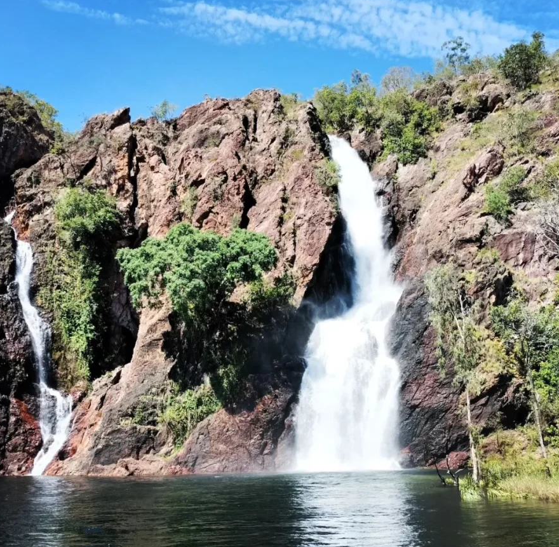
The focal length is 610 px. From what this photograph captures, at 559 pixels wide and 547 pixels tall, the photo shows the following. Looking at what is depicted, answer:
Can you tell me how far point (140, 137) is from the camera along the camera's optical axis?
209 feet

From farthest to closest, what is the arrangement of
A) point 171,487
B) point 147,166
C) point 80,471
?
1. point 147,166
2. point 80,471
3. point 171,487

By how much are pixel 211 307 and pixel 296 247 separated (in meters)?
9.09

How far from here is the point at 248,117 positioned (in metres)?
63.8

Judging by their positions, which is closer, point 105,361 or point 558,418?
point 558,418

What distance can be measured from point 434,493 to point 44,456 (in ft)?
102

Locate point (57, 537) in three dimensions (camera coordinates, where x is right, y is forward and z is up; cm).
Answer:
(-655, 1788, -780)

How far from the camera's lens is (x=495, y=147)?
49298 mm

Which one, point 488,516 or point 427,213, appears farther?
point 427,213

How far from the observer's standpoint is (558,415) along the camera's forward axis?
33.0 meters

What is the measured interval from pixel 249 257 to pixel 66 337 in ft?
61.4

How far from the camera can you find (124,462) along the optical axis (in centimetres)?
4084

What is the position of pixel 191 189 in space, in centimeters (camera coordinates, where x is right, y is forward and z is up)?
(-827, 5702, 794)

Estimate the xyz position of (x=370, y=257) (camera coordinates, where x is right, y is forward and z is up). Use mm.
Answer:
(8000, 53300, 1395)

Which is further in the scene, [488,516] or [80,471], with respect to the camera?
[80,471]

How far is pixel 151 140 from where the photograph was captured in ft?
211

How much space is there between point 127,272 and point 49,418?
508 inches

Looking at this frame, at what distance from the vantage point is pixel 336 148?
208 feet

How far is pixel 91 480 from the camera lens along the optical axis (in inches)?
1433

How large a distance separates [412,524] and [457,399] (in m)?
20.9

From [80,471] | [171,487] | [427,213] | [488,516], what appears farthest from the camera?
[427,213]

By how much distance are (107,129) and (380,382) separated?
138 feet

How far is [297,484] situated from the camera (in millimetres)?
30101
